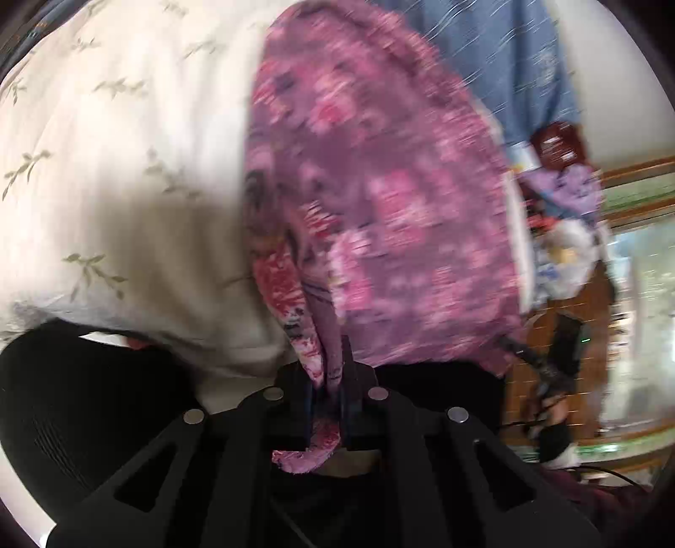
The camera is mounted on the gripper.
distance camera to pixel x=155, y=197: 3.2 inches
estimated depth of the purple floral garment located at x=379, y=189: 4.9 inches
depth at the cream bed cover located at x=118, y=177: 2.8 inches
nearest to cam (pixel x=344, y=153|pixel x=337, y=342): pixel x=337, y=342
pixel x=216, y=203 z-depth: 3.7 inches
camera depth of pixel x=267, y=104: 3.8 inches
pixel x=128, y=264 z distance from camera: 3.0 inches
